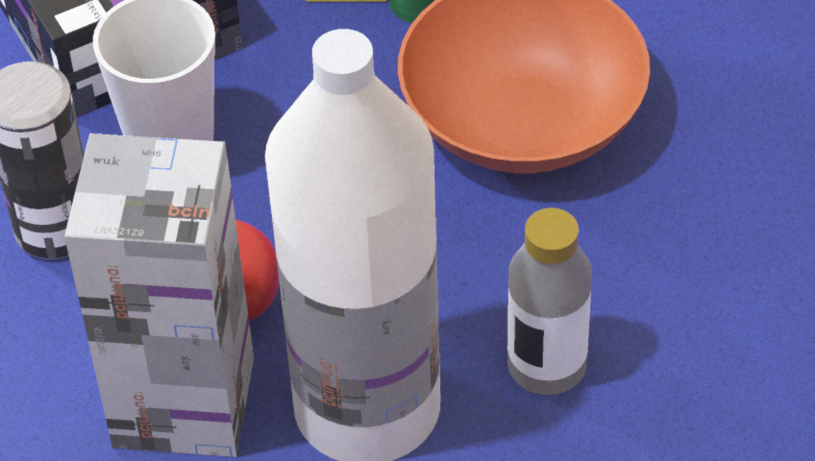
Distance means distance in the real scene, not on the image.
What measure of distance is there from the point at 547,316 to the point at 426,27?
0.273 meters

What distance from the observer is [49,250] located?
1494 mm

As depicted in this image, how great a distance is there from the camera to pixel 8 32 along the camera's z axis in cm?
162.9

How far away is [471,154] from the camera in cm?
148.8

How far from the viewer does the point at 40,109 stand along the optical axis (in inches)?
55.38

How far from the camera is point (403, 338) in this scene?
1.320 meters

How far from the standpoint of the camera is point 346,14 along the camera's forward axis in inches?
64.19

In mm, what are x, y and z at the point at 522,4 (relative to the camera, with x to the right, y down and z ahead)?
(76, -150, 1587)

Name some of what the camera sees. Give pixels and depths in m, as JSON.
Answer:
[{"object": "bottle", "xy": [357, 258], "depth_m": 1.250}, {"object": "bowl", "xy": [524, 79], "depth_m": 1.585}]

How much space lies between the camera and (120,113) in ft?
4.886

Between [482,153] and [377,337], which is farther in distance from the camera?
[482,153]

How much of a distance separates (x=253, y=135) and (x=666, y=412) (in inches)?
13.29

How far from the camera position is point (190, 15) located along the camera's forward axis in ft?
4.888

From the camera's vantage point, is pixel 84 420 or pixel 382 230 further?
pixel 84 420

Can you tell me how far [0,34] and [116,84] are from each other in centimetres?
20.3

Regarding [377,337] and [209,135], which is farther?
[209,135]

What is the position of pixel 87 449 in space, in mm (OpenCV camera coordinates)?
(-189, 130, 1418)

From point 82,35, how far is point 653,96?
0.374m
